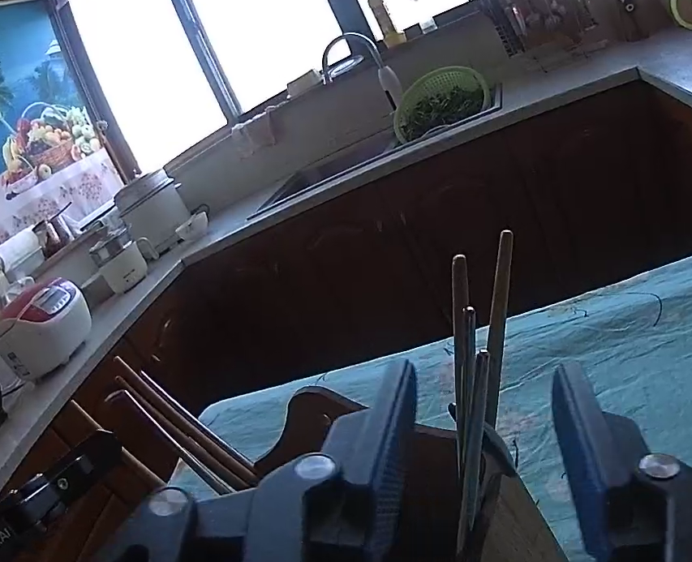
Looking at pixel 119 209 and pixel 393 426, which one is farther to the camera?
pixel 119 209

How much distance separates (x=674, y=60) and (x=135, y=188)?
5.969 ft

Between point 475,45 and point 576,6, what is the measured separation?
1.217ft

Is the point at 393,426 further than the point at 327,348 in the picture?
No

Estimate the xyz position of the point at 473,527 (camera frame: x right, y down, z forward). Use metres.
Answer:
(0.042, 0.093, 0.166)

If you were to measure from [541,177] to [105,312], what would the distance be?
1.370m

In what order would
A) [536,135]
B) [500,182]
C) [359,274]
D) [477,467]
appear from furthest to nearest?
[359,274], [500,182], [536,135], [477,467]

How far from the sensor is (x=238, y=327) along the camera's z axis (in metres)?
1.628

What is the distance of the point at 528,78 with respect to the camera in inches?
51.03

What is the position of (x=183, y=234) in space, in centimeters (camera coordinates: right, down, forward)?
(-58.0, -15.0, 169.9)

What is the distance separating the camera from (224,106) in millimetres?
2045

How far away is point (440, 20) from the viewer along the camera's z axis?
5.045 feet

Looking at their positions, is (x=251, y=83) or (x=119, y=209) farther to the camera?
(x=251, y=83)

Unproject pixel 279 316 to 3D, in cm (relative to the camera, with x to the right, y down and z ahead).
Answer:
(-21.1, 11.1, 155.9)

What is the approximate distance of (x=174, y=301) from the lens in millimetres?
1489

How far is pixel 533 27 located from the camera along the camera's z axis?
124.5 cm

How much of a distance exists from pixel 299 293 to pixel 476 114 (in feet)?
2.368

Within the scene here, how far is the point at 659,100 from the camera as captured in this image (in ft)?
2.811

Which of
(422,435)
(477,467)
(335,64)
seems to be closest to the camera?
(477,467)

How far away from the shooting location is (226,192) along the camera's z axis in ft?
6.697

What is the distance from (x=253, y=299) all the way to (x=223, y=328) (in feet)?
0.605

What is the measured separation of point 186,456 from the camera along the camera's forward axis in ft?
0.813

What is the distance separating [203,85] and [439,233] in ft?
4.529
